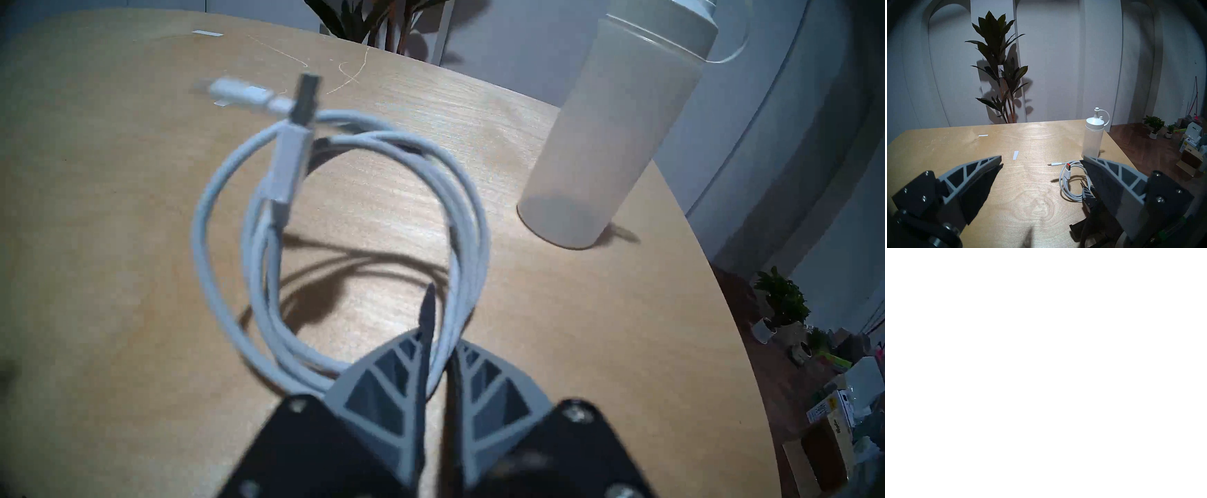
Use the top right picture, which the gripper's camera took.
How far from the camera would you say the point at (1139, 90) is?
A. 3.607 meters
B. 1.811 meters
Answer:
B.
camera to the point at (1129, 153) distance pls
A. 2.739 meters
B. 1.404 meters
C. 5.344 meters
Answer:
B.
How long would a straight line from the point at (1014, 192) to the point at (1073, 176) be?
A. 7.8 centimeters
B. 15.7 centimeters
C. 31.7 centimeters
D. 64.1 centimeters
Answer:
B.
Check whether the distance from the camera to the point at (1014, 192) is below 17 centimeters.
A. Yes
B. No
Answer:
B.
